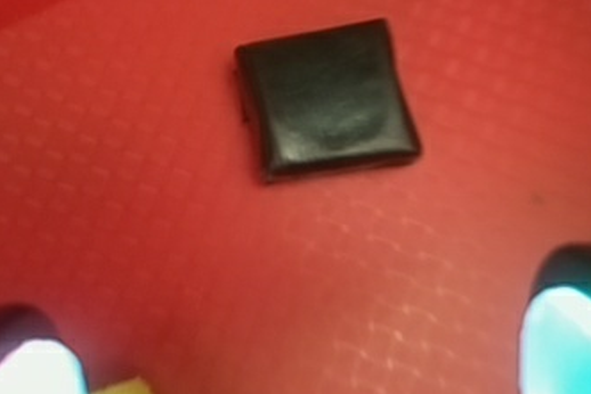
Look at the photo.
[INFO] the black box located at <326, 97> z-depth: 166 mm
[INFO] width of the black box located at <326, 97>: 44 mm
